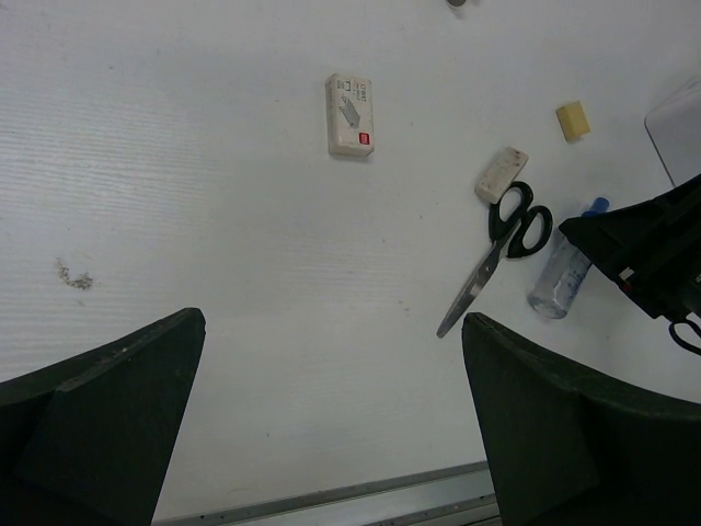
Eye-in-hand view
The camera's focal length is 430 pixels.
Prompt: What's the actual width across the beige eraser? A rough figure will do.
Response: About 25 mm

